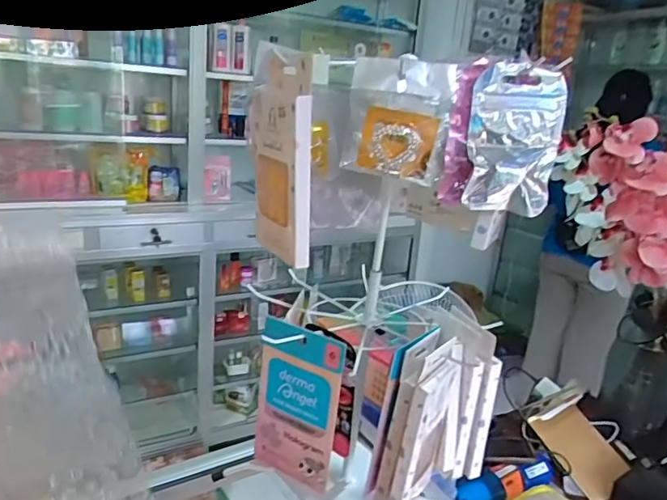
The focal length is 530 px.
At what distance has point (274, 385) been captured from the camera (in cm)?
45.5

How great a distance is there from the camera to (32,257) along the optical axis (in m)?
1.613

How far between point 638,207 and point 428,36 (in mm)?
1486

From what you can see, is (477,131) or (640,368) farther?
(640,368)

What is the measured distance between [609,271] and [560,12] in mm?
1844

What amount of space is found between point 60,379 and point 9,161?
1753 mm

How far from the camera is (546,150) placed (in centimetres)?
34.6

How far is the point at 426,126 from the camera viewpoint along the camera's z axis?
0.320 meters

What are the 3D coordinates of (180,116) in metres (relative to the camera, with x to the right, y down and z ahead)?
(-0.595, -0.522, 2.034)

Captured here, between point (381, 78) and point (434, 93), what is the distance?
33 mm

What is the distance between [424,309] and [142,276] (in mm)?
1463

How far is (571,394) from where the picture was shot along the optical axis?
1.101 meters

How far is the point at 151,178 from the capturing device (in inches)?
73.36

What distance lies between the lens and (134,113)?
6.068ft

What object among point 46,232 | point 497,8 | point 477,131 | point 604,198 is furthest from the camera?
point 497,8

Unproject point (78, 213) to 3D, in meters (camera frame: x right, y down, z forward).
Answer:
(-0.819, -0.115, 1.664)

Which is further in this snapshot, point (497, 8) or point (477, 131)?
point (497, 8)

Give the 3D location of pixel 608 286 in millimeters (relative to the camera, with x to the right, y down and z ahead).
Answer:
(566, 74, 1103)

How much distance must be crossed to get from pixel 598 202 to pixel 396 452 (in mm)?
840

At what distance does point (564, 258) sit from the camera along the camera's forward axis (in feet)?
7.040

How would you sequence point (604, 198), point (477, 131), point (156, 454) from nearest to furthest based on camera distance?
1. point (477, 131)
2. point (604, 198)
3. point (156, 454)

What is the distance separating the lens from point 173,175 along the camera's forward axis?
188.1 centimetres

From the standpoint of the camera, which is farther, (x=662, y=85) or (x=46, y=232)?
(x=662, y=85)
